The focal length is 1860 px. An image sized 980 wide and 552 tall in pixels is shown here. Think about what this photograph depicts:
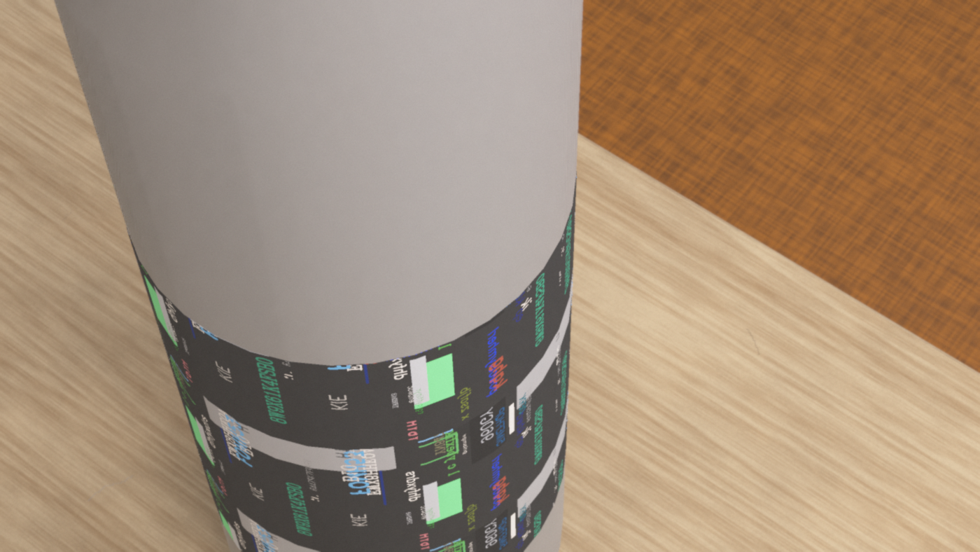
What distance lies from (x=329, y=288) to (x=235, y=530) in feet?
0.440

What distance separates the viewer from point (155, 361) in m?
0.518

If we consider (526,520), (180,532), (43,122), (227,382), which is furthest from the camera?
(43,122)

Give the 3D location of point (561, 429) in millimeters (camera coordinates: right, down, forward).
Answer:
(16, 35, 424)

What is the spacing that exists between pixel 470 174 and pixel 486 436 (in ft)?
0.299

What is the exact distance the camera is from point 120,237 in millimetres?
541

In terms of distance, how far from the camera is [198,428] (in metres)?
0.396

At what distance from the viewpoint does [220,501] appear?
429 millimetres

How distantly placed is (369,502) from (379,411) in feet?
0.128

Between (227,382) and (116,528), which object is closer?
(227,382)

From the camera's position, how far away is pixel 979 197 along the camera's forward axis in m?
1.282

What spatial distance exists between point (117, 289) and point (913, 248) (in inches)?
32.66

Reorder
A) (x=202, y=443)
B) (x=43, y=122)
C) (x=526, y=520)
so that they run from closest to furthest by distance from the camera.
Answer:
(x=202, y=443) → (x=526, y=520) → (x=43, y=122)

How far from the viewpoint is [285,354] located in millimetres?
335

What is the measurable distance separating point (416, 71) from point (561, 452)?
17.9cm

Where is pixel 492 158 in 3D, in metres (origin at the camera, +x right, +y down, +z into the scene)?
(0.000, -0.019, 0.302)

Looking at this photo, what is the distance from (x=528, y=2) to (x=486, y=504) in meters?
0.153

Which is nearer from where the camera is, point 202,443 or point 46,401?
point 202,443

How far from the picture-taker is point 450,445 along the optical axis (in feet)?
1.220

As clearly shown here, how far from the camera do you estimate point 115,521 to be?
49.1 centimetres

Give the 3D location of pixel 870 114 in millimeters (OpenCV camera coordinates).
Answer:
(271, -115, 1323)

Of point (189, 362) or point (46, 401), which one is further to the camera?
point (46, 401)

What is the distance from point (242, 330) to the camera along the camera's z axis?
0.333 m
